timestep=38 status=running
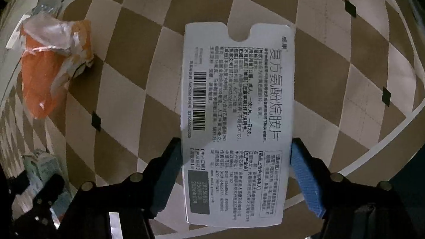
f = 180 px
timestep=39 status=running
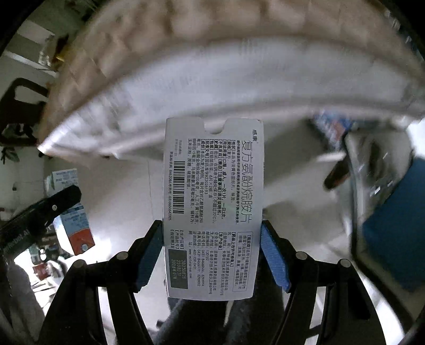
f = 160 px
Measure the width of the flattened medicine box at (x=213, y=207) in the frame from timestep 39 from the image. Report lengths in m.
roughly 0.075 m

